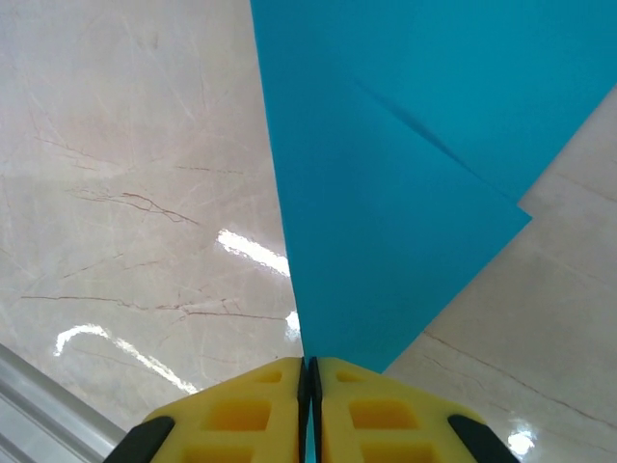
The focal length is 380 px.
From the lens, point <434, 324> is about 0.100 meters away.
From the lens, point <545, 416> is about 0.094 meters away.
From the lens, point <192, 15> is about 0.111 meters away.
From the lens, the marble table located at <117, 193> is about 0.132 meters away.
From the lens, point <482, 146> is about 0.088 meters away.
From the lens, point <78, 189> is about 0.138 meters away.
